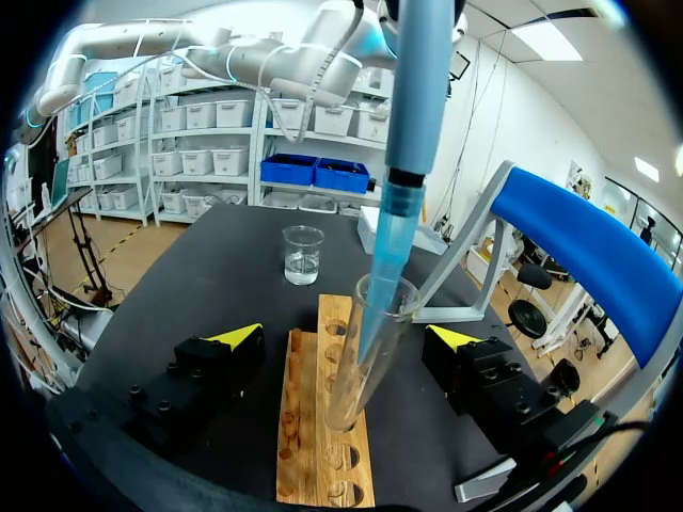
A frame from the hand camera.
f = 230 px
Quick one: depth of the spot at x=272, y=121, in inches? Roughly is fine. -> 61
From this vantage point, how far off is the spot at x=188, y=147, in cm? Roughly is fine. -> 175
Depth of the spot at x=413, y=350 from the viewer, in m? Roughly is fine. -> 0.29
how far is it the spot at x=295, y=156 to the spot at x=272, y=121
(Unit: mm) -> 509
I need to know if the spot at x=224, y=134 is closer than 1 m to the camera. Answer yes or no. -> No
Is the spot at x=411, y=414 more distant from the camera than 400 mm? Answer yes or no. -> No
